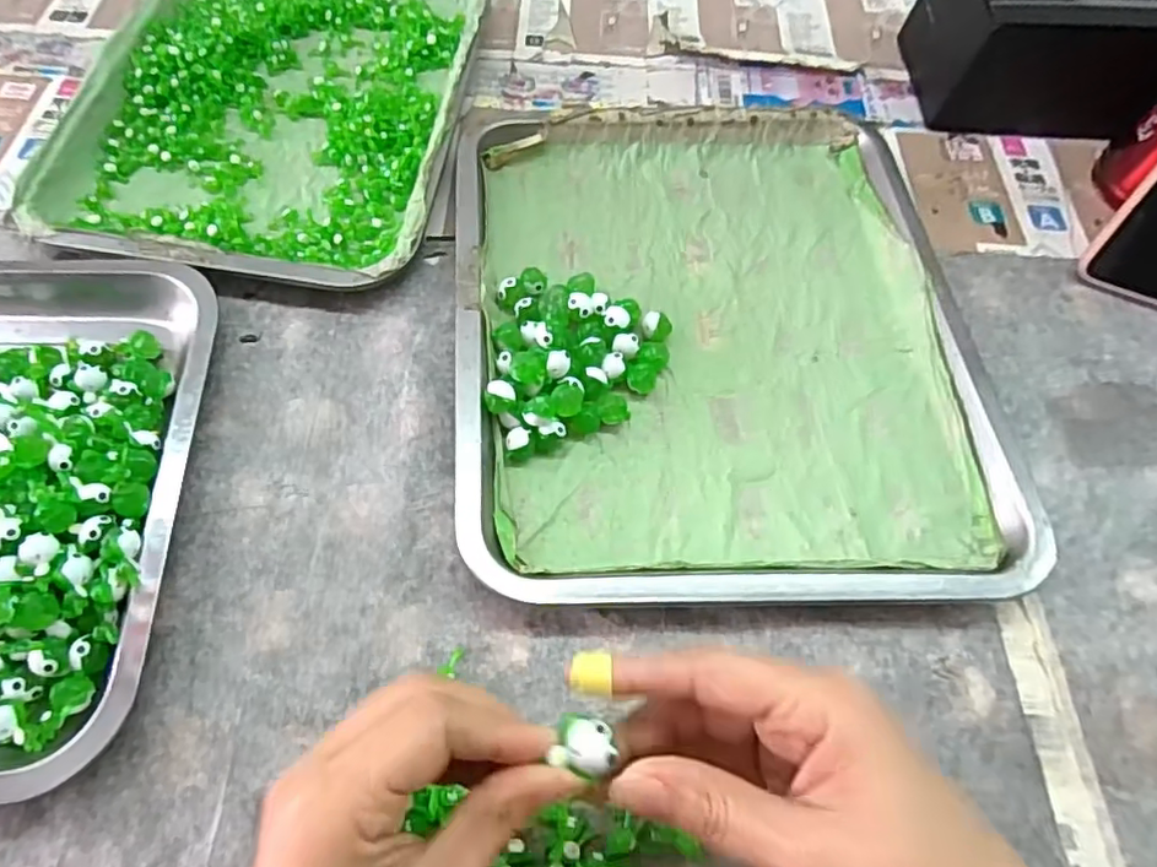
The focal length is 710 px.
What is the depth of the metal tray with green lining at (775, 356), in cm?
37.7
